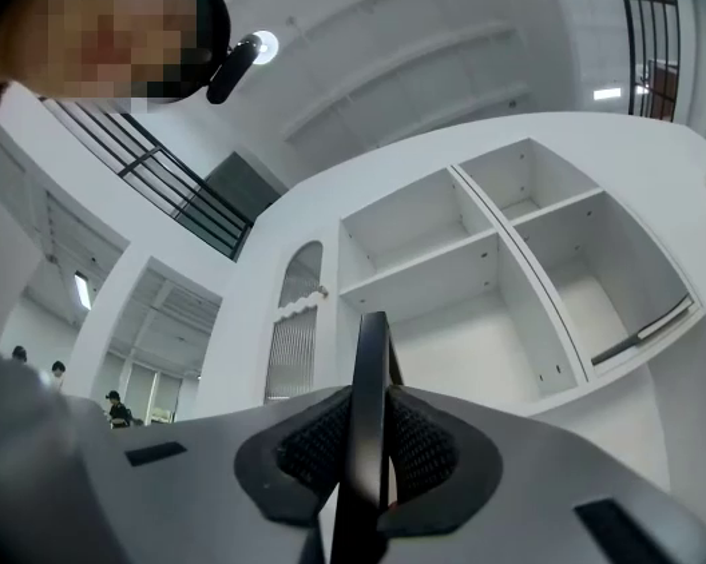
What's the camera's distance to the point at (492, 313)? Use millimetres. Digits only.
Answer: 481
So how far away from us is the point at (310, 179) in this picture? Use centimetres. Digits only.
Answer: 219.9
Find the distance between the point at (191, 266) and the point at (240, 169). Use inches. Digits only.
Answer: 90.1
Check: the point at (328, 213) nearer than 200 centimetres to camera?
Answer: yes
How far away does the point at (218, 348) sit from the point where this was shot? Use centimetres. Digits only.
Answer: 135.1
